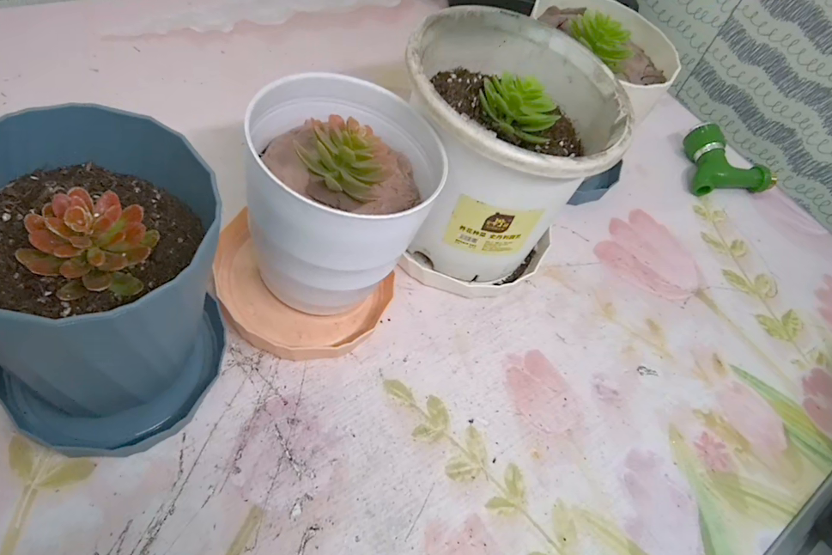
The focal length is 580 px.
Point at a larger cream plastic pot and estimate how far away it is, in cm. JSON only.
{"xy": [519, 204], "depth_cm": 39.8}
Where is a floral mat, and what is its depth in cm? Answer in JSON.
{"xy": [451, 456], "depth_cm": 38.9}
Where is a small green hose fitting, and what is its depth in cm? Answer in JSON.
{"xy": [722, 164], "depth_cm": 62.7}
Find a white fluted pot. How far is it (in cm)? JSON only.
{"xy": [658, 54], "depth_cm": 53.1}
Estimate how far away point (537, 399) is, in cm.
43.1
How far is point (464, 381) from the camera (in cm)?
42.5
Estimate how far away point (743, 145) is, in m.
0.76
